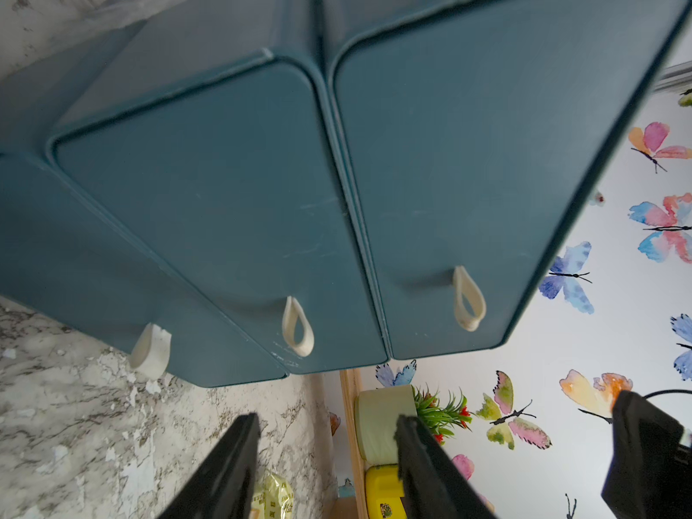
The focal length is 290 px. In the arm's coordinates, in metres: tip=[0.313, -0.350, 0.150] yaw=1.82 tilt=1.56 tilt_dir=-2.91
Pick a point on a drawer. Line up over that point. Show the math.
Drawer: at (485, 98)
Where the gripper would land: (2, 490)
Error right in the picture ≈ -0.077 m, ignoring height (the point only appears right of the landing spot because of the viewpoint)
Error up in the picture ≈ 0.013 m
Picture right, in the arm's axes = (cos(yaw), sin(yaw)) = (cos(1.82), sin(1.82)) = (-0.247, 0.969)
Picture up, in the arm's axes = (-sin(yaw), cos(yaw)) = (-0.969, -0.247)
Move = error right · picture right + error up · picture up = -0.077 · (-0.247, 0.969) + 0.013 · (-0.969, -0.247) = (0.006, -0.078) m
Goal = tip + move = (0.313, -0.350) + (0.006, -0.078) = (0.319, -0.428) m
Distance to move = √(0.006² + (-0.078)²) = 0.078 m
Lined up already (within 0.02 m)? 0.078 ≥ 0.02, so no
